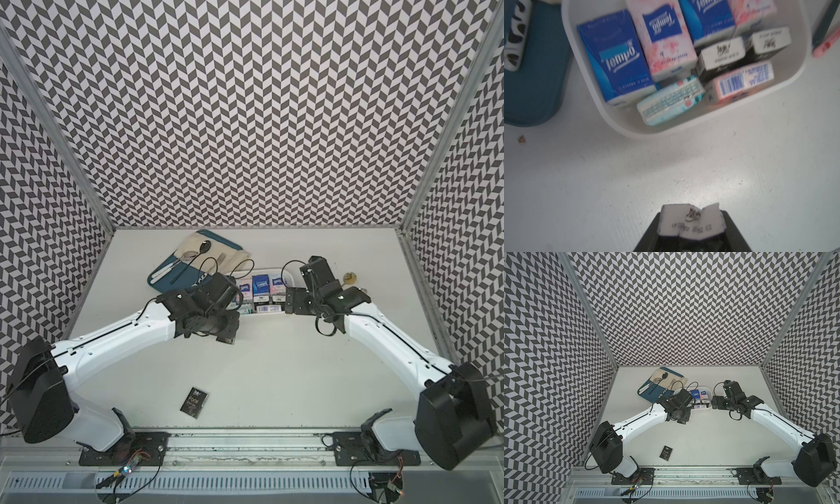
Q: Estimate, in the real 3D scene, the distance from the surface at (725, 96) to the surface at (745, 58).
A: Straight line: 56 millimetres.
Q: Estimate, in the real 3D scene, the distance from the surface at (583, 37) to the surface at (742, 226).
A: Straight line: 318 millimetres.
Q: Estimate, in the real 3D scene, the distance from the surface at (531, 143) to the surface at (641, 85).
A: Straight line: 172 millimetres.
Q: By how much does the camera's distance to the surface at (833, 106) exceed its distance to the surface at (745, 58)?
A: by 52 millimetres
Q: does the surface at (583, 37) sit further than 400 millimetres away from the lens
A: No.
